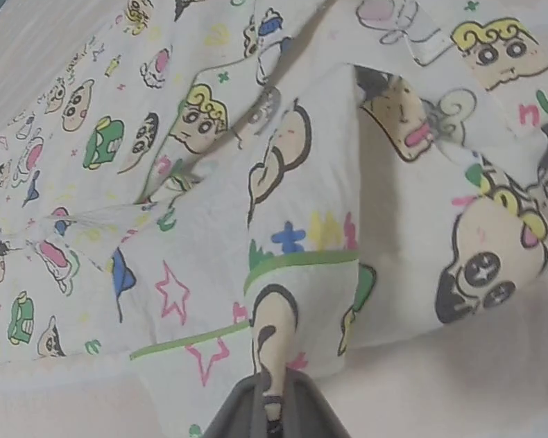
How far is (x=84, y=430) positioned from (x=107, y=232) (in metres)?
0.138

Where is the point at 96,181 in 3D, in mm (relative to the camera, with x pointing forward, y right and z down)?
(268, -142, -28)

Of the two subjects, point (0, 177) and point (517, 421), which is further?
point (0, 177)

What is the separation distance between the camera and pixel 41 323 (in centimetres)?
24.5

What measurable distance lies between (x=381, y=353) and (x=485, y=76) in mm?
123

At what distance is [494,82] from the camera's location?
5.14 inches

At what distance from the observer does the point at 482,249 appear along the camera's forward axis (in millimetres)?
99

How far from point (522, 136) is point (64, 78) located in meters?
0.433

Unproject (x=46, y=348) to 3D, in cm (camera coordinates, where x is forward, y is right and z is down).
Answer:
(22.8, -16.4, 9.7)

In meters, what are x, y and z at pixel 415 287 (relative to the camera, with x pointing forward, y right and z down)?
(0.109, 0.045, 0.022)

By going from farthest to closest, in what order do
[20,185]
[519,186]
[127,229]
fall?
[20,185]
[127,229]
[519,186]

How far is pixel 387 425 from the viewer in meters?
0.129

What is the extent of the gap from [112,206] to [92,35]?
0.278 metres

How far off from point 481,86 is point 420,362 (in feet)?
0.378

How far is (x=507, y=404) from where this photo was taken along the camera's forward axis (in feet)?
0.361

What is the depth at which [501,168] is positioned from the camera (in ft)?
0.333

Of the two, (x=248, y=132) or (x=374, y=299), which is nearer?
(x=374, y=299)

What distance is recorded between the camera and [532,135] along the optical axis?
106 millimetres

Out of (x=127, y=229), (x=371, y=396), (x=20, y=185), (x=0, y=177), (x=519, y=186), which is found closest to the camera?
(x=519, y=186)

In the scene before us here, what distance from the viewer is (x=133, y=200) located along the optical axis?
0.720ft

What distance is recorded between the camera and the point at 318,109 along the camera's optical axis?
0.343 ft

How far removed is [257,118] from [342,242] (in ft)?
0.438

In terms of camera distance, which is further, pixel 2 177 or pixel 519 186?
pixel 2 177
